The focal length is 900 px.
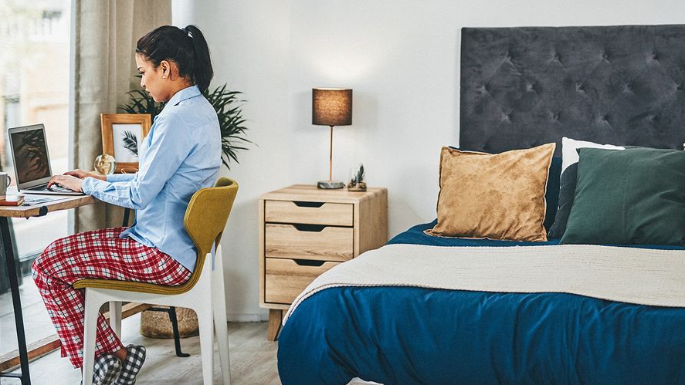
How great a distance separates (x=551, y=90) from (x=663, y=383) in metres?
2.19

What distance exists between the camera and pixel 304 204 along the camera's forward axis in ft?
14.6

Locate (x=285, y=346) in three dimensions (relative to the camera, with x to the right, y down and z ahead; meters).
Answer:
(-0.18, 0.50, 2.90)

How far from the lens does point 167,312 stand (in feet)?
14.3

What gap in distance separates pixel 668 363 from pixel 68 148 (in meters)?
2.93

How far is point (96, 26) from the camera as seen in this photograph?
163 inches

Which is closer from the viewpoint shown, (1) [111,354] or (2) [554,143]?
(1) [111,354]

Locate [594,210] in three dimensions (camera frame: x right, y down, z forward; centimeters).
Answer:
(106, 7, 373)

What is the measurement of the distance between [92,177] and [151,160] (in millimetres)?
431

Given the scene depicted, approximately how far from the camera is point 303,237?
4366 mm

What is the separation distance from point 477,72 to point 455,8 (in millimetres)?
354

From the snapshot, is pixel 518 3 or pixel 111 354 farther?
pixel 518 3

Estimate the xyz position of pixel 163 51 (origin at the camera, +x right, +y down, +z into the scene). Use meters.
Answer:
(-0.67, -0.53, 3.39)

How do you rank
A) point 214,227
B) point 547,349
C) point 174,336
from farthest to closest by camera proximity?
point 174,336 → point 214,227 → point 547,349

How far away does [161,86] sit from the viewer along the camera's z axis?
11.2ft

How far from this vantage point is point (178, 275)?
10.9 feet

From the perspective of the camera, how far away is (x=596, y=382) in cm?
260

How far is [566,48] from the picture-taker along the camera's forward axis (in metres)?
4.42

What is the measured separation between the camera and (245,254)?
4844 millimetres

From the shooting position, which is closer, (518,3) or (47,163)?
(47,163)

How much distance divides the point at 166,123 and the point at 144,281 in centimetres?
58

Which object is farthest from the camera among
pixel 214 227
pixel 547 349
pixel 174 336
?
pixel 174 336

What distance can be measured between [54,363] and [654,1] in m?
3.27
